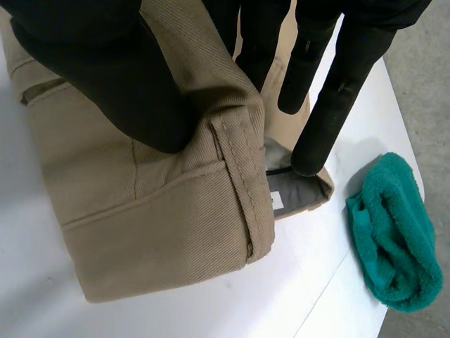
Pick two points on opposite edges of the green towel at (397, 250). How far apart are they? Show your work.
Actual span ≈ 17.7 cm
Opposite edges: (370, 168), (417, 309)
Apparent span = √((417 − 370)² + (309 − 168)²) = 149 px
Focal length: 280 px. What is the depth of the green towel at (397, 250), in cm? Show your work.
Distance = focal length × actual span / apparent span = 280 × 17.7 / 149 = 33.3 cm
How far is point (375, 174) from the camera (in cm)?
35.0
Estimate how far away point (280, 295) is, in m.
0.257
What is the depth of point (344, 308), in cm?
32.5
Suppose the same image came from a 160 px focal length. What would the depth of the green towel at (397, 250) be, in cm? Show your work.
Distance = focal length × actual span / apparent span = 160 × 17.7 / 149 = 19.0 cm
